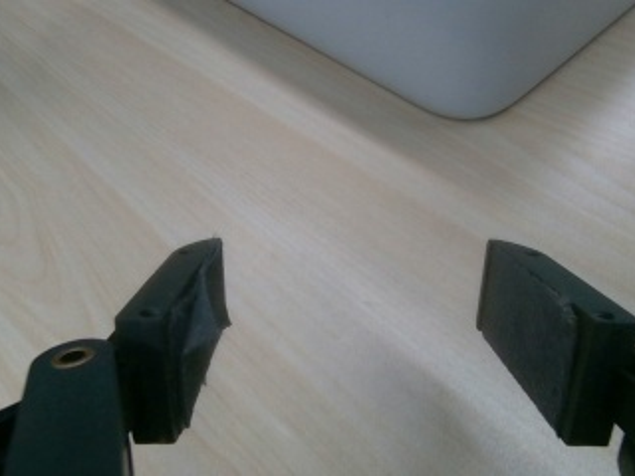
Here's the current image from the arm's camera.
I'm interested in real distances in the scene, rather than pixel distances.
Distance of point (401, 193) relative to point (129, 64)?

Approximately 190 mm.

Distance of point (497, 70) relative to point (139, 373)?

Approximately 168 mm.

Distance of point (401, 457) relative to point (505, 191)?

Approximately 110 mm.

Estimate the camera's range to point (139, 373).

Approximately 67 mm.

